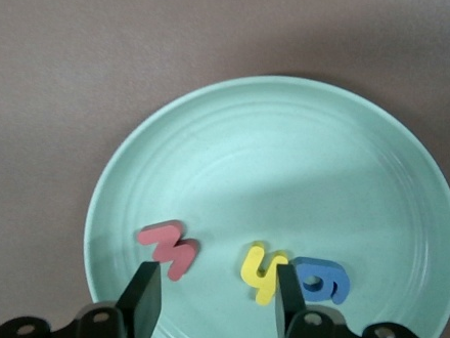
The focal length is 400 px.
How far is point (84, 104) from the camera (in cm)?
22.5
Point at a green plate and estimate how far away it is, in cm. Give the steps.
Position in the image: (290, 163)
Endpoints: (87, 272), (446, 184)
Span in the image = √((446 − 87)² + (272 − 184)²) = 370 px
Actual span ≈ 19.3 cm
Depth = focal length × actual span / span in the image = 400 × 19.3 / 370 = 20.9 cm
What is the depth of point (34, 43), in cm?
22.0
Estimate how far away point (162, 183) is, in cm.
22.6
